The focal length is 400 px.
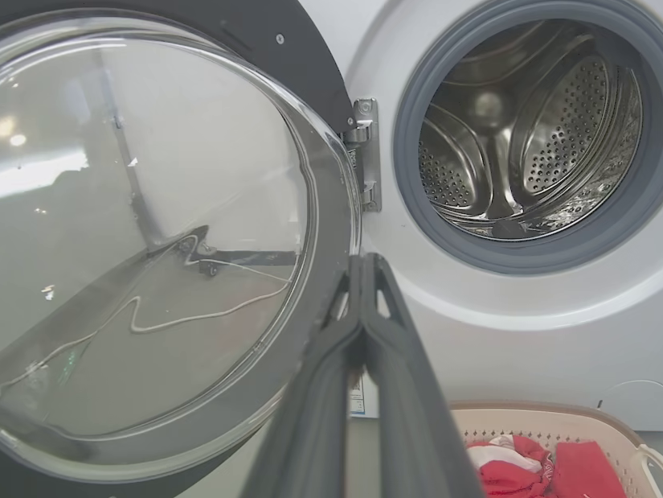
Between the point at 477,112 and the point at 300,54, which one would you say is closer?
the point at 300,54

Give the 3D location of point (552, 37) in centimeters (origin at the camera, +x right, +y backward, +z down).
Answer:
(41.0, -67.3, -39.7)

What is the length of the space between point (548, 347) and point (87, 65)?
0.599 metres

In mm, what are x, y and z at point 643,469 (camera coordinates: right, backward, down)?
(373, -424, 267)

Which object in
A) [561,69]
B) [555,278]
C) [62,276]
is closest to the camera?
[62,276]

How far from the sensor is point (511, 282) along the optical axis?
0.521 meters

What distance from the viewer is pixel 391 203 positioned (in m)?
0.511

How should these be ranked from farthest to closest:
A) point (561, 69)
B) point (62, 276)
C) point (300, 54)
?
point (561, 69)
point (300, 54)
point (62, 276)

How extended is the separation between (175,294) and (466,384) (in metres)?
0.456

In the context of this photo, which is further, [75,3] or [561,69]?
[561,69]

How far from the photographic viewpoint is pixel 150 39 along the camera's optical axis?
0.830 feet

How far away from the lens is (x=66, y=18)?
0.230m

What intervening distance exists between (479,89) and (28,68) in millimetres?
739

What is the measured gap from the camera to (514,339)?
54.0 centimetres

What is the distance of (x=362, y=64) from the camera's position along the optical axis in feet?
1.452

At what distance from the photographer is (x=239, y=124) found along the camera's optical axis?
314 mm

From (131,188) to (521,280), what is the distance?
0.467 meters

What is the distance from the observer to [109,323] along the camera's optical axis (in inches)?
12.51

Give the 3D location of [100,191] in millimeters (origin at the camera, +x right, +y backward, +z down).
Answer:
(-159, -289, -40)

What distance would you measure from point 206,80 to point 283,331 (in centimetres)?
23.1

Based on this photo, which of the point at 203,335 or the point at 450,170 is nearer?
the point at 203,335

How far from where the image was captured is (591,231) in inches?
18.78

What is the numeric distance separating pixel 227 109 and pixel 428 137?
59.9 cm
